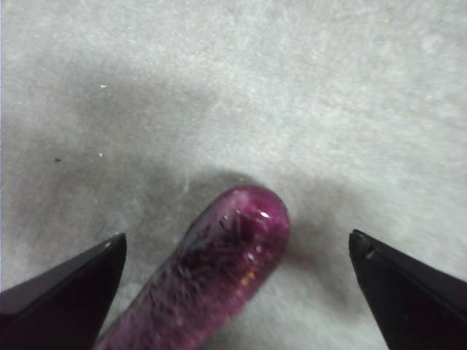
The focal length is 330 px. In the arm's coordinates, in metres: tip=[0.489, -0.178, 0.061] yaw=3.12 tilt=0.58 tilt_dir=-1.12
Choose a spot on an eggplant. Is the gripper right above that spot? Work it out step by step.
Eggplant: at (219, 284)
Spot straight below the gripper: (247, 240)
Gap right in the image: about -0.013 m
Gap up in the image: about -0.018 m
Image right, in the arm's axes = (cos(yaw), sin(yaw)) = (cos(3.12), sin(3.12)) = (-1.000, 0.022)
Image up, in the arm's axes = (-sin(yaw), cos(yaw)) = (-0.022, -1.000)
Move = gap right * image right + gap up * image up = -0.013 * (-1.000, 0.022) + (-0.018) * (-0.022, -1.000) = (0.013, 0.018) m
Goal = tip + move = (0.489, -0.178) + (0.013, 0.018) = (0.502, -0.160) m
Length of the move = sqrt(0.013^2 + 0.018^2) = 0.022 m
Lined up (within 0.02 m)? 0.022 >= 0.02, so no
